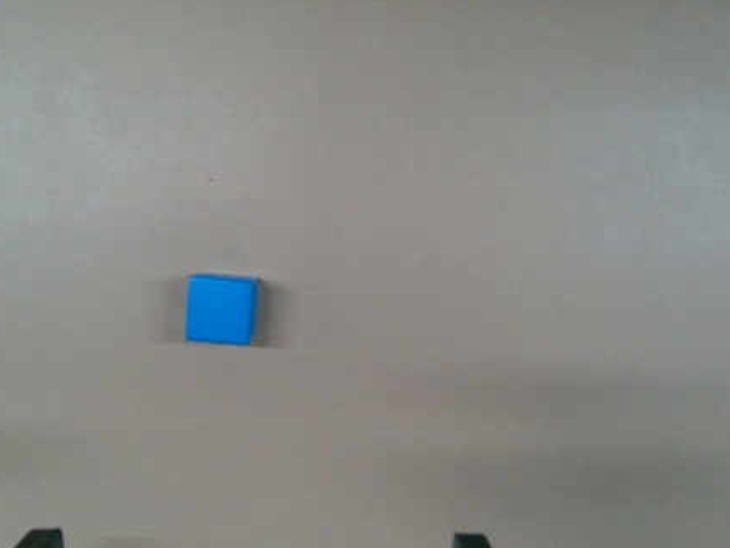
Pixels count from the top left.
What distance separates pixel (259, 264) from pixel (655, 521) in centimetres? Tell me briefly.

Around 40.8cm.

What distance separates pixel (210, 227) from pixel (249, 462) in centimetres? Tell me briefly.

Around 20.2cm.

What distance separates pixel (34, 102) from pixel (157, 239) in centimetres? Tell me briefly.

Around 14.8cm.

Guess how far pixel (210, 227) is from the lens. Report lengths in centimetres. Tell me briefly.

53.7cm from the camera.

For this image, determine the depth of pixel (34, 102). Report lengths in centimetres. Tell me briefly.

The camera is 52.0cm from pixel (34, 102).

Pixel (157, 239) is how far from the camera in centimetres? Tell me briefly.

It's about 53.4cm away.

